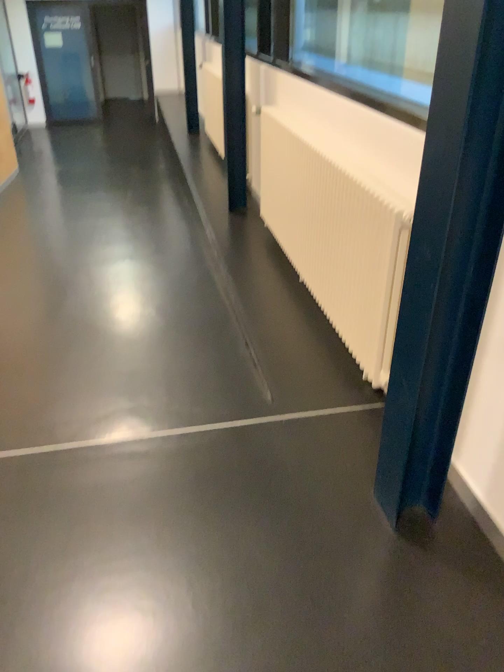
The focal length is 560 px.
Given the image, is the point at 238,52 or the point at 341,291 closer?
the point at 341,291

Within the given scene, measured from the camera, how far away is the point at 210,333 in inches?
120

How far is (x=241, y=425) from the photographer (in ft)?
7.50

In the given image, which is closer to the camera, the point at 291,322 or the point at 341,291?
the point at 341,291

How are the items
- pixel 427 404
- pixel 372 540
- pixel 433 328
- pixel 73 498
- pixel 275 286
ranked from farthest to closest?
pixel 275 286 > pixel 73 498 > pixel 372 540 > pixel 427 404 > pixel 433 328

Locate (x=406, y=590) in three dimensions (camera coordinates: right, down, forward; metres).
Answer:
(0.45, 0.76, 1.61)

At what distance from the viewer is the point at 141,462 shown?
2.10 meters

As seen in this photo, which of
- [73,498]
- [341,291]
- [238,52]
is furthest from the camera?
[238,52]

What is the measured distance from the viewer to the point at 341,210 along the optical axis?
2.40 m

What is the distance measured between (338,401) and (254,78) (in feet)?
8.93

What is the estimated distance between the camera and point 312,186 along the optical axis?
9.16 ft

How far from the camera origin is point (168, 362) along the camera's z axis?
2770 mm

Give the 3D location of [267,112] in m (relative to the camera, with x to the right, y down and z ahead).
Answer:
(0.11, -1.46, 3.77)

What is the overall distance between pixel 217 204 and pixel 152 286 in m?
1.27

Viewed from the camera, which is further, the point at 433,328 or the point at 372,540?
the point at 372,540

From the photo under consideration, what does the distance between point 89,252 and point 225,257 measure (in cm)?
124

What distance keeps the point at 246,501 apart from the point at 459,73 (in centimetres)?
143

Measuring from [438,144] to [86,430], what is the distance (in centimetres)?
170

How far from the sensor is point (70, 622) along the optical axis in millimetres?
1540

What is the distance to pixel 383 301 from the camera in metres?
2.03

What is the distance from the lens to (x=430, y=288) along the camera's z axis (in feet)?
4.69

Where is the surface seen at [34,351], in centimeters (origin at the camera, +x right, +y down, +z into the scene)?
(-113, 12, 291)

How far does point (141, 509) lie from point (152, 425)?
1.52ft
